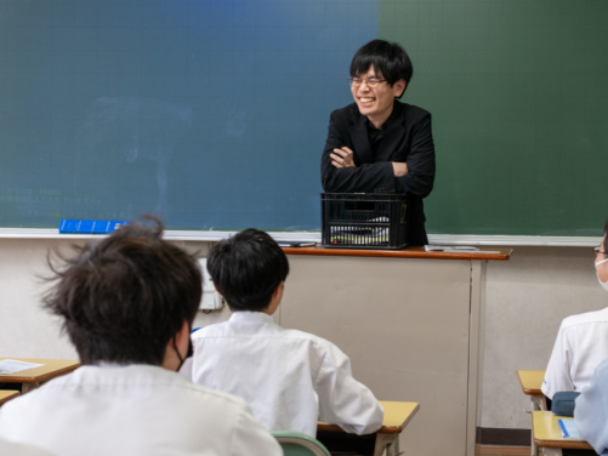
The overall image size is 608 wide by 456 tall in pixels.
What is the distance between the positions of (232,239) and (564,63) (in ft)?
7.94

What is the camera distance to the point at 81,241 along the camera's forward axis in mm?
4528

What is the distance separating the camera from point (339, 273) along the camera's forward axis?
3.25m

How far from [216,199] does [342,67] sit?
0.92m

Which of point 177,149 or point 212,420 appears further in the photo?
point 177,149

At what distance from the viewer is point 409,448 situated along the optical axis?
10.4ft

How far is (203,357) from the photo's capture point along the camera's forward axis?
235 centimetres

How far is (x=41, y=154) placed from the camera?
460 cm

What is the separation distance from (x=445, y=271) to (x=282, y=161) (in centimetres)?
150

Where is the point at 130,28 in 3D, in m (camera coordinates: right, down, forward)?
(-0.89, -1.02, 4.53)

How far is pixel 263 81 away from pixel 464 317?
185cm

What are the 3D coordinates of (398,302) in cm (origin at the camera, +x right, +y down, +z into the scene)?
(35, 27, 320)

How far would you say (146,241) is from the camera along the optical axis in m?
1.43

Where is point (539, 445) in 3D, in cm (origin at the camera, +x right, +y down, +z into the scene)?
(58, 54, 213)

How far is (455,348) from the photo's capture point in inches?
124

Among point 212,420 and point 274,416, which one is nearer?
point 212,420

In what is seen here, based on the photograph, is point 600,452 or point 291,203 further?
point 291,203

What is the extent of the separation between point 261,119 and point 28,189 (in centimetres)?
128

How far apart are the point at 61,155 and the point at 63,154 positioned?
0.05ft

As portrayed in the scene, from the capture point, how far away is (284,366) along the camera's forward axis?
2.32 metres

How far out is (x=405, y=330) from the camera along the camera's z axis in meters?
3.19

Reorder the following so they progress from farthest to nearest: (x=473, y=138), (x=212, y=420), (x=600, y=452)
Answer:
(x=473, y=138) → (x=600, y=452) → (x=212, y=420)

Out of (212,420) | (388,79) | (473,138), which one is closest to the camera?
(212,420)
